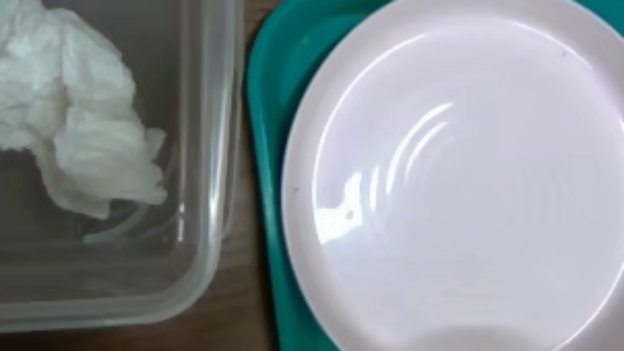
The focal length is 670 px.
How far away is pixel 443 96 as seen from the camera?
0.967 feet

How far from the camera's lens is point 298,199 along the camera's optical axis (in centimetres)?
27.6

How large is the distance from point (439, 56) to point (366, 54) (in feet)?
0.116

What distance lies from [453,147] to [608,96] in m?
0.078

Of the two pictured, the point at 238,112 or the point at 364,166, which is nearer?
the point at 238,112

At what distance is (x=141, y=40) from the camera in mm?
282

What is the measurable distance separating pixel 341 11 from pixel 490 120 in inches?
3.22

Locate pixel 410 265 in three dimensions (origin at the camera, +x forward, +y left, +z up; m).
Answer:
(0.289, -0.043, -0.039)

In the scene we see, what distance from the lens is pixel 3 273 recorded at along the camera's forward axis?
266 millimetres

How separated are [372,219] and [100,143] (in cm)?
11.6

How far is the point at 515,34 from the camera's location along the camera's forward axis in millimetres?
296

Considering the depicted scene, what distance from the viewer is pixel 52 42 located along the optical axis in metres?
0.234

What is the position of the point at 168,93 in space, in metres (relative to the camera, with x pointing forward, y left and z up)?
(0.282, 0.058, 0.033)

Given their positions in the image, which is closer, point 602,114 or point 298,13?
point 298,13

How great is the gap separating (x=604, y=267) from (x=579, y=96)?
81 millimetres

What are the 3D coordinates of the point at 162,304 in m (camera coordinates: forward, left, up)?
(0.178, 0.039, -0.034)

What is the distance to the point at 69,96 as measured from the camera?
23.5 cm

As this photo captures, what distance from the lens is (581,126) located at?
303mm

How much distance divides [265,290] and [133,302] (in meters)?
0.113

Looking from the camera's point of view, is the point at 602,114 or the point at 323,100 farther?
the point at 602,114

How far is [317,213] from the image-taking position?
28.2cm
